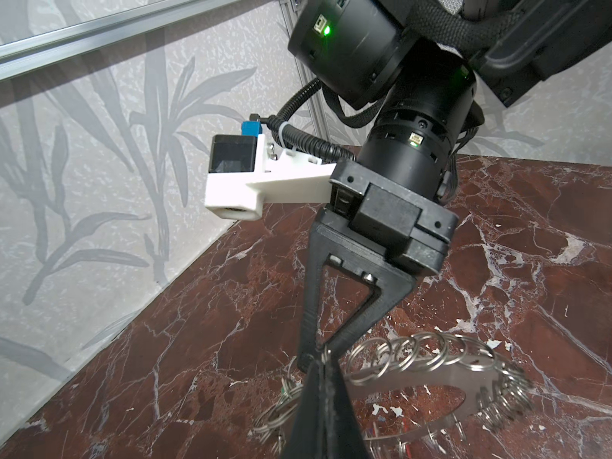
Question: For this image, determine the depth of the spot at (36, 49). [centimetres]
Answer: 37.2 centimetres

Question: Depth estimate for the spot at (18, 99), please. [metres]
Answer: 0.397 metres

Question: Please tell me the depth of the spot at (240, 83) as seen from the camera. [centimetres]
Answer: 63.3 centimetres

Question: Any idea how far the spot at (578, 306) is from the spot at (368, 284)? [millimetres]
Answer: 335 millimetres

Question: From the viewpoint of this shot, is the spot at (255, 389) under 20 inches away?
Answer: Yes

